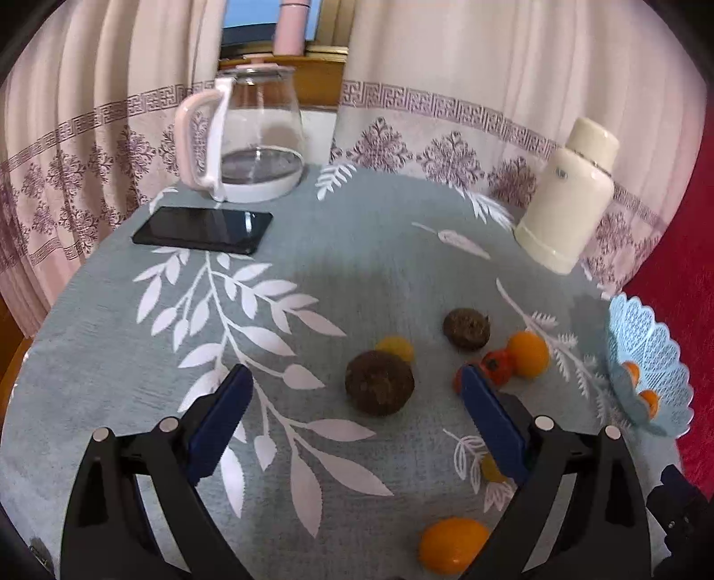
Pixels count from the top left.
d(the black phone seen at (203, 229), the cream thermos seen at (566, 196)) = 47.9 cm
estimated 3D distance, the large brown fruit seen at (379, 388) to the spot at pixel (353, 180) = 36.1 cm
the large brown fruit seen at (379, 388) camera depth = 15.9 cm
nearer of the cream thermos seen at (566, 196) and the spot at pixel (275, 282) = The spot at pixel (275, 282)
